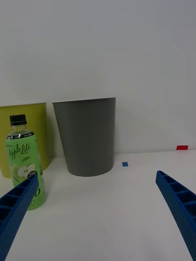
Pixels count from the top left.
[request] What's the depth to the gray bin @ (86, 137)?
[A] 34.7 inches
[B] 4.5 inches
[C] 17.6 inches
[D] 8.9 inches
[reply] C
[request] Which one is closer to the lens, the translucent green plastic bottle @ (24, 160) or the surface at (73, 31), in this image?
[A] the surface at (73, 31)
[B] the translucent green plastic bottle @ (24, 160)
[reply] B
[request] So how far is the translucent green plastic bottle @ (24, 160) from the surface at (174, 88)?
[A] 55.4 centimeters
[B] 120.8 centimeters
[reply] A
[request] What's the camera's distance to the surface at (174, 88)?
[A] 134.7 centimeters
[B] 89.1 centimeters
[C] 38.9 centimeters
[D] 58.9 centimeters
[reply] D
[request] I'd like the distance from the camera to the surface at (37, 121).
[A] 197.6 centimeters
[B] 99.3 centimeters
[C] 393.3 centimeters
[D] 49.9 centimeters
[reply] D
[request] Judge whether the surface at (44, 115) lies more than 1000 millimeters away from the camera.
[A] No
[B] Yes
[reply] A
